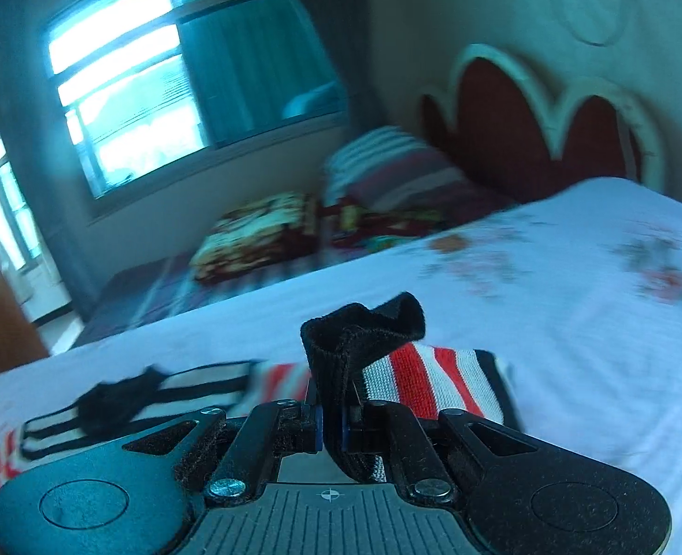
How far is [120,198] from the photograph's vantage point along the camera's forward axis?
1.730 m

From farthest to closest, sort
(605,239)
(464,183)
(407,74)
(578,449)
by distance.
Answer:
(407,74) > (464,183) > (605,239) > (578,449)

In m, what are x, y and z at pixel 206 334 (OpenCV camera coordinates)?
(-0.186, 0.077, 0.453)

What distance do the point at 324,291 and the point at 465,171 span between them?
1.300 m

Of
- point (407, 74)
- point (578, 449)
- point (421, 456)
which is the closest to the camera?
point (421, 456)

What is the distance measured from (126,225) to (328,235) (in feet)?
4.194

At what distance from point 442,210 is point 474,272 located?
88.6 centimetres

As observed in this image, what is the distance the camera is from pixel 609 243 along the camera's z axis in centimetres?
35.7

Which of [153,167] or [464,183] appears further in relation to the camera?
[153,167]

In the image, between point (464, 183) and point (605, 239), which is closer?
point (605, 239)

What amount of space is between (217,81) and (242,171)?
56.7 cm

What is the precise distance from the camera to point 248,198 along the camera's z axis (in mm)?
1835

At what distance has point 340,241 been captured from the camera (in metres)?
1.267

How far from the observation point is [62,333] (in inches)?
108.65

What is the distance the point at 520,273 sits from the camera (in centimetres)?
38.2

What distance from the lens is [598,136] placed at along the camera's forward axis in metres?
0.686

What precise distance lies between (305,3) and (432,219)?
1331mm

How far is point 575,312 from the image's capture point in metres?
0.295

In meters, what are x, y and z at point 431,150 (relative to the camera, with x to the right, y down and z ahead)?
(0.353, -0.496, 1.265)

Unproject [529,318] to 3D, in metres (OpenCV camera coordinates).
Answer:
(0.190, 0.038, 0.313)

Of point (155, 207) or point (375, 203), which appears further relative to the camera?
point (155, 207)

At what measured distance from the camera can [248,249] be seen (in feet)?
4.134

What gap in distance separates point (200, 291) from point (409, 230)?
818 mm
